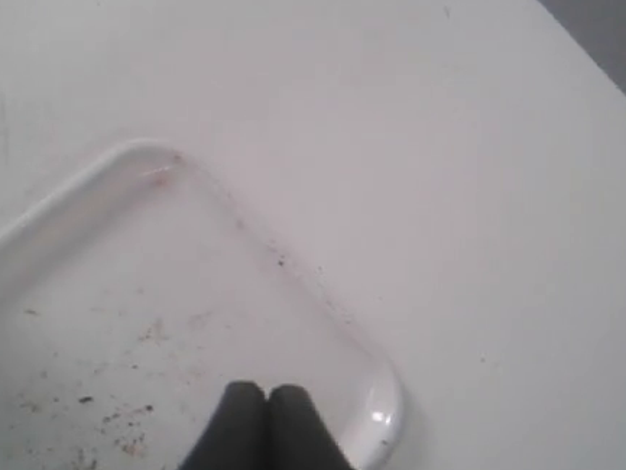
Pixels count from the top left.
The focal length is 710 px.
Align with the tray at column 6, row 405: left or right?
Answer: left
